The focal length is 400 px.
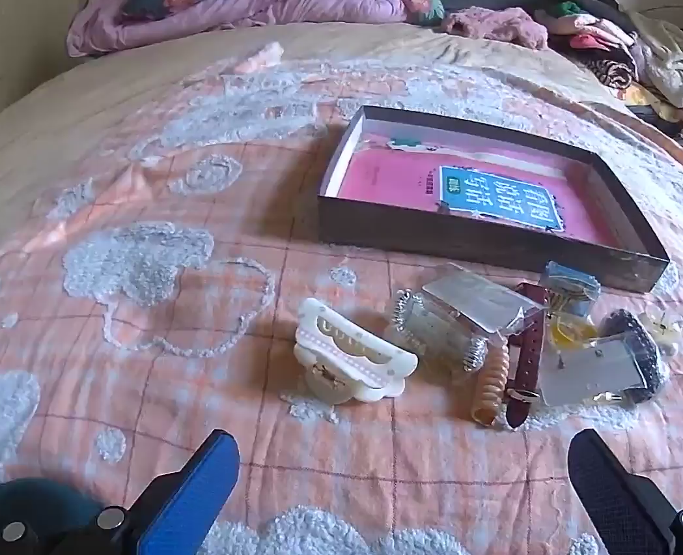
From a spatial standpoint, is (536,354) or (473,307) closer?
(536,354)

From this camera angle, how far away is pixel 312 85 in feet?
2.033

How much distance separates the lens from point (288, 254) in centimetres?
30.1

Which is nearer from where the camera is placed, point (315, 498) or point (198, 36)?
point (315, 498)

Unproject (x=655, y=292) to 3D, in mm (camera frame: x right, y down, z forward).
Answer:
(287, 5, 288)

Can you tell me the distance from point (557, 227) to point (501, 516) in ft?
0.911

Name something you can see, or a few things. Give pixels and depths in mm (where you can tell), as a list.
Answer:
- coiled hair tie (490, 389)
- brown watch strap (526, 353): 213 mm
- shallow dark box (467, 245): 293 mm

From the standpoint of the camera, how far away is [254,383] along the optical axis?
0.227 meters

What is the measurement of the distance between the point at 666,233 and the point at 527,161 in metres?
0.194

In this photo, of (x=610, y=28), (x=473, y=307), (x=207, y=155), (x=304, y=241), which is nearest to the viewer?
(x=473, y=307)

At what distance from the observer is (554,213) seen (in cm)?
36.1

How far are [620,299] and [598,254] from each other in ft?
0.168

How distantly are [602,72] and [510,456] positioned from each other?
1733 mm

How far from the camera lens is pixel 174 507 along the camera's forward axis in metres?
0.071

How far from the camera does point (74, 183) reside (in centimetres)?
40.1

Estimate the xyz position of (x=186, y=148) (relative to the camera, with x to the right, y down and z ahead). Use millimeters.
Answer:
(-178, -149, 418)

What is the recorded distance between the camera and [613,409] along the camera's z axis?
212mm

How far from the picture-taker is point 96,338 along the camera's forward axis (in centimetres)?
24.7
